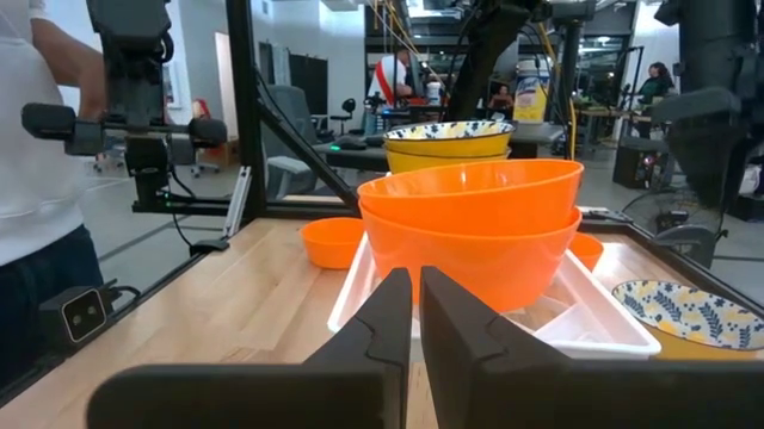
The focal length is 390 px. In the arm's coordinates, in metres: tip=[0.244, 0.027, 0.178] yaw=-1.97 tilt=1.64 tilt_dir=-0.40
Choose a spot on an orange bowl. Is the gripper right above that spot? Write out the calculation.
Orange bowl: at (470, 228)
Where the gripper would land: below the image
Error right in the image ≈ 0.028 m
Error up in the image ≈ 0.055 m
Image right, in the arm's axes = (cos(yaw), sin(yaw)) = (cos(-1.97), sin(-1.97)) = (-0.389, -0.921)
Image up, in the arm's axes = (-sin(yaw), cos(yaw)) = (0.921, -0.389)
Move = error right × image right + error up × image up = 0.028 × (-0.389, -0.921) + 0.055 × (0.921, -0.389) = (0.040, -0.047) m
Target = tip + move = (0.244, 0.027) + (0.040, -0.047) = (0.284, -0.020) m
Length of the move = √(0.040² + (-0.047)²) = 0.062 m
Lined up (within 0.02 m)? 0.062 ≥ 0.02, so no
